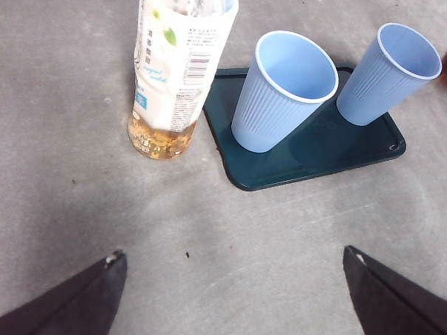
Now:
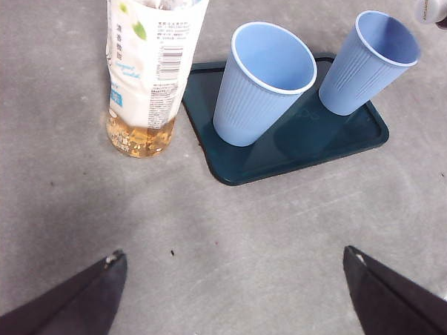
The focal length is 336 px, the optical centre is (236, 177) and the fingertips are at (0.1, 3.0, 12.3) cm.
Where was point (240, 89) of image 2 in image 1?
[261, 96]
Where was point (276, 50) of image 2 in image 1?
[298, 59]
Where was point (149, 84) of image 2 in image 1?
[174, 88]
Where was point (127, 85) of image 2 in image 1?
[152, 89]
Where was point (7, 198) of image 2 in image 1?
[30, 193]
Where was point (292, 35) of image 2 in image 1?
[315, 44]
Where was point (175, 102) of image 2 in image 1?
[197, 107]
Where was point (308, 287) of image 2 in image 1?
[320, 297]
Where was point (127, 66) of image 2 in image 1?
[155, 70]
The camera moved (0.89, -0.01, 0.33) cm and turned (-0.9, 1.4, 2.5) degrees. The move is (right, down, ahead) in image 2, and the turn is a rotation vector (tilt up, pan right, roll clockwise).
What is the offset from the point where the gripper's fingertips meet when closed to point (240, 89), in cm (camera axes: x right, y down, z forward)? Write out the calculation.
Match in image 1: (261, 96)
Lens distortion: small
Without the rotation = (261, 96) rotated by (0.9, -1.4, -2.5) degrees = (249, 90)
Parallax in x = 249 - 240 = 9 px, too small to triangulate
Depth by eye ~ 30.4 cm
Right of the camera = (x - centre x) * depth / focal length = (240 - 236) * 30.4 / 336 = 0.4 cm
Down from the camera = (y - centre y) * depth / focal length = (89 - 177) * 30.4 / 336 = -8.0 cm
Offset = (right, down, depth) - fingertips = (0.4, -8.0, 30.4) - (0.1, 3.0, 12.3) = (0.3, -11.0, 18.1) cm
Is that point where the fingertips would close? no
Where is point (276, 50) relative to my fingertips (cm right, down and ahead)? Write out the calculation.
Match in image 1: (298, 59)
Lens distortion: small
Without the rotation = (298, 59) rotated by (0.9, -1.4, -2.5) degrees = (285, 51)
Parallax in x = 285 - 276 = 9 px, too small to triangulate
Depth by eye ~ 33.8 cm
Right of the camera = (x - centre x) * depth / focal length = (276 - 236) * 33.8 / 336 = 4.0 cm
Down from the camera = (y - centre y) * depth / focal length = (50 - 177) * 33.8 / 336 = -12.8 cm
Offset = (right, down, depth) - fingertips = (4.0, -12.8, 33.8) - (0.1, 3.0, 12.3) = (3.9, -15.8, 21.5) cm
Is that point where the fingertips would close? no
